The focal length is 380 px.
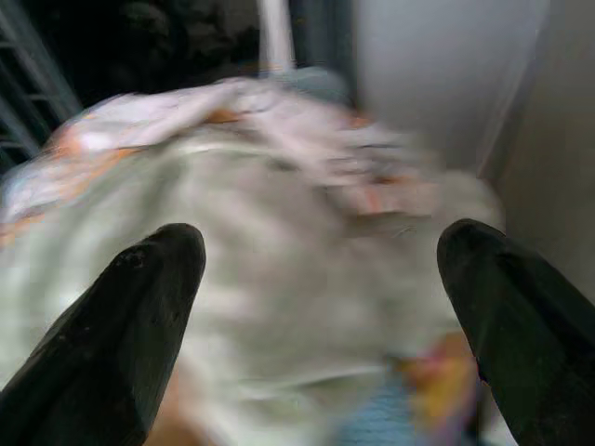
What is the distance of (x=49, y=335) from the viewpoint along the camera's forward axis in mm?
62

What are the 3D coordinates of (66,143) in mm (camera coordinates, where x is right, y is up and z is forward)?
(-178, 59, 282)

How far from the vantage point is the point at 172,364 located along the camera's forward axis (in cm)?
8.7

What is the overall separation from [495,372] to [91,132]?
0.30 m

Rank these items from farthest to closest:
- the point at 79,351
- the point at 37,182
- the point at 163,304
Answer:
the point at 37,182 → the point at 163,304 → the point at 79,351

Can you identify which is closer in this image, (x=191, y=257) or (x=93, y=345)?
(x=93, y=345)

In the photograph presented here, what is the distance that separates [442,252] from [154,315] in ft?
0.25

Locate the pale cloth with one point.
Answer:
(308, 269)

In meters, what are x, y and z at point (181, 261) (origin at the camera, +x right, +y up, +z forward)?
(-0.029, -0.009, 0.090)

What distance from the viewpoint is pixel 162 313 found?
77mm

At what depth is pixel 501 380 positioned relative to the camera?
0.256ft

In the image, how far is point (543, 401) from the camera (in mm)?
66

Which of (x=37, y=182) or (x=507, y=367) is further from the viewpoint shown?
(x=37, y=182)

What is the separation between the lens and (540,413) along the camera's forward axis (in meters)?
0.07

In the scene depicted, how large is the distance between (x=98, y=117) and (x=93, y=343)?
28.3cm

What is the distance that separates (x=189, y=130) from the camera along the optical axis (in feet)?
0.80

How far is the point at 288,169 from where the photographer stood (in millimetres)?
209

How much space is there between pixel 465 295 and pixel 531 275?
2.3 centimetres
